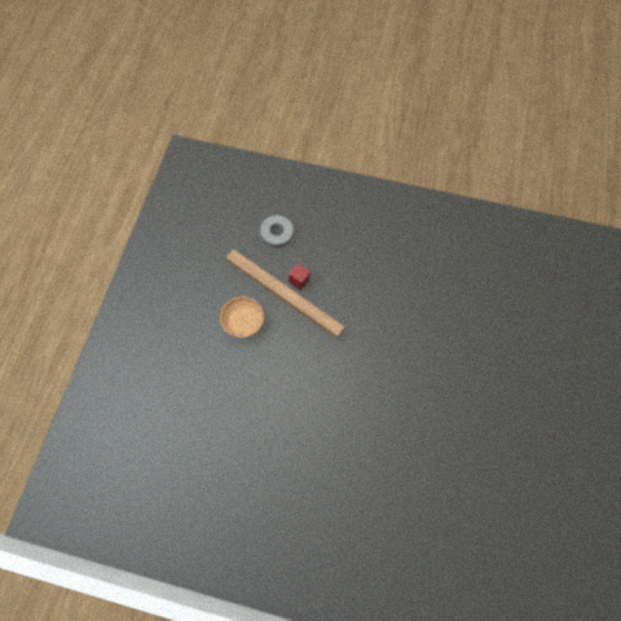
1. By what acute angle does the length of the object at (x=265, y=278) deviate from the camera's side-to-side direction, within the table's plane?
36 deg
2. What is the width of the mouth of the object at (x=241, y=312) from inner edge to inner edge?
0.08 m
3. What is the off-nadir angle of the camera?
22 deg
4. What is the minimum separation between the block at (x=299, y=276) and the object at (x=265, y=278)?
0.02 m
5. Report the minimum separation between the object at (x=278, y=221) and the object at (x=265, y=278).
0.06 m
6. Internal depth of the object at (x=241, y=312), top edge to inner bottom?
0.02 m
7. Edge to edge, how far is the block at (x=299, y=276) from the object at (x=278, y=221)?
0.07 m
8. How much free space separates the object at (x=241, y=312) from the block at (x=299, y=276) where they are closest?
0.09 m
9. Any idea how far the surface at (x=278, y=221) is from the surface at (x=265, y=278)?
0.14 m
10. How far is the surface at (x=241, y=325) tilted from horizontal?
1 deg
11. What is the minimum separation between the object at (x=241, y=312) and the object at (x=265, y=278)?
0.04 m
